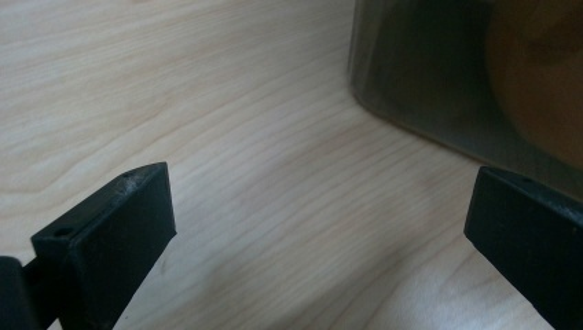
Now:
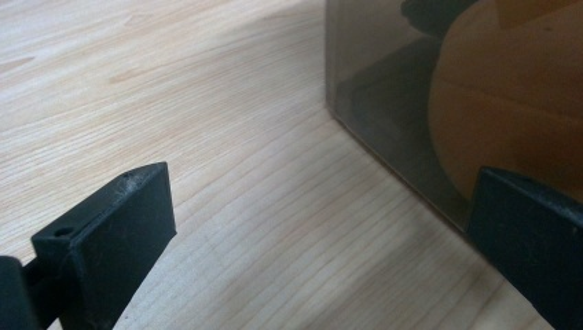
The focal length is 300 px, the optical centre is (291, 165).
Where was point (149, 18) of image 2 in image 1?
out of view
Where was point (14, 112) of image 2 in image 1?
[38, 22]
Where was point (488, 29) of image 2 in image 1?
out of view
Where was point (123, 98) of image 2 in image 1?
[144, 18]
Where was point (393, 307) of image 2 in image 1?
[393, 234]
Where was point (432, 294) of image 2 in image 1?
[433, 227]
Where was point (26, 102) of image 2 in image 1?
[50, 14]
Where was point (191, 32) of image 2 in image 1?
out of view
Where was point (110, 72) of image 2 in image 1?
out of view
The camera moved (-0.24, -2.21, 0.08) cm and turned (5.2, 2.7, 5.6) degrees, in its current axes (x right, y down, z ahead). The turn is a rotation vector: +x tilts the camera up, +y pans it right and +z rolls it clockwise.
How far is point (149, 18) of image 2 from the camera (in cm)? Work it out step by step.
Same point in image 1: out of view, so can't triangulate
Estimated depth ≈ 22.8 cm
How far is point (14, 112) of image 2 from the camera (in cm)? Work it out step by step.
Same point in image 1: (38, 22)
Lens distortion: small
With the camera's turn undone = (38, 22) rotated by (-5.2, -2.7, -5.6) degrees = (11, 75)
Parallax in y = 75 - 112 = -37 px
Pixels from centre = 75 - 165 = -90 px
Depth = (focal length * move down - pixels from centre * move ahead) / parallax = (300 * (-2.21) - (-90) * 0.08) / (-37) = (-663 - (-7.2)) / (-37) = -655.8 / (-37) = 17.7 cm
